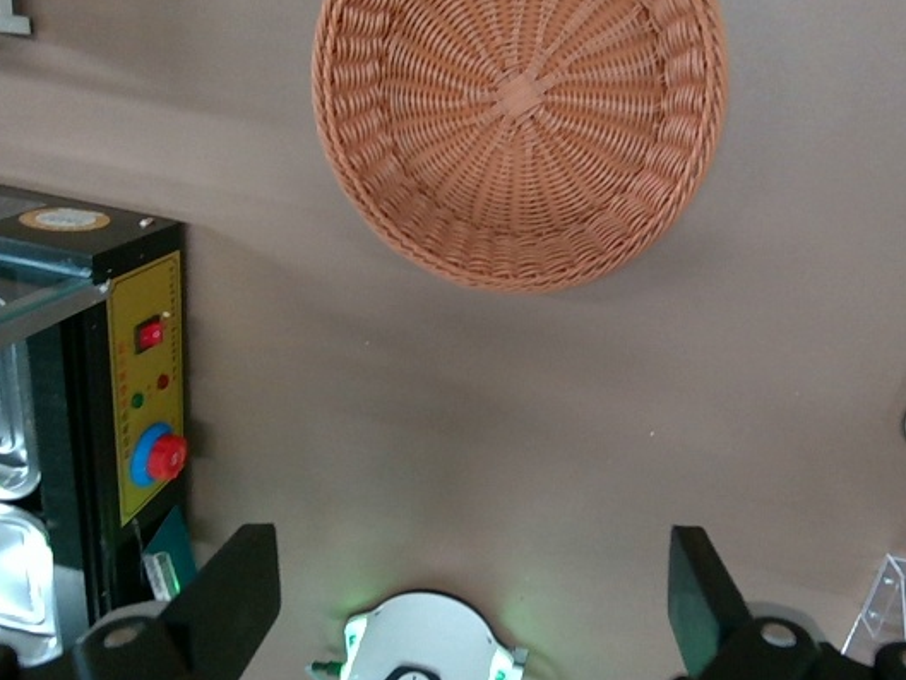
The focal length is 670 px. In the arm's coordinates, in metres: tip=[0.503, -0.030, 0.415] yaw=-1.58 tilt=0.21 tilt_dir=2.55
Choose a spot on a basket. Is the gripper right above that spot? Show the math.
Basket: at (518, 69)
Spot straight below the gripper: (565, 224)
Error right in the picture ≈ -0.037 m
Error up in the picture ≈ 0.118 m
Picture right, in the arm's axes = (cos(yaw), sin(yaw)) = (cos(-1.58), sin(-1.58)) = (-0.009, -1.000)
Picture up, in the arm's axes = (-sin(yaw), cos(yaw)) = (1.000, -0.009)
Move = error right * picture right + error up * picture up = -0.037 * (-0.009, -1.000) + 0.118 * (1.000, -0.009) = (0.118, 0.036) m
New position = tip + move = (0.503, -0.030) + (0.118, 0.036) = (0.621, 0.006) m
Length of the move = sqrt(0.118^2 + 0.036^2) = 0.123 m
Lined up (within 0.02 m)? 0.123 >= 0.02, so no
